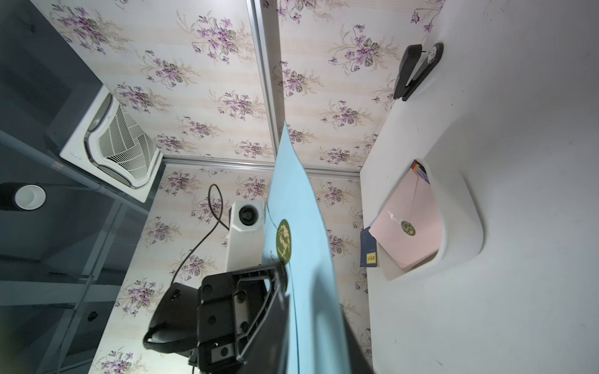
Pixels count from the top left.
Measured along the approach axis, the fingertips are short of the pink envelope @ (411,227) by 238 millimetres.
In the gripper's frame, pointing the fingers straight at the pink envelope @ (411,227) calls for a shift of 191 millimetres to the right and 138 millimetres down.
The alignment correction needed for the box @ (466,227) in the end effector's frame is 214 millimetres to the right and 80 millimetres down.
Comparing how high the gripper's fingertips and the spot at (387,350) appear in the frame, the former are higher.
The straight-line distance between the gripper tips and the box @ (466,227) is 281 millimetres.
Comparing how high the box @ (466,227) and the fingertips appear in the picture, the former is higher.
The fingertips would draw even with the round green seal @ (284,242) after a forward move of 58 millimetres.
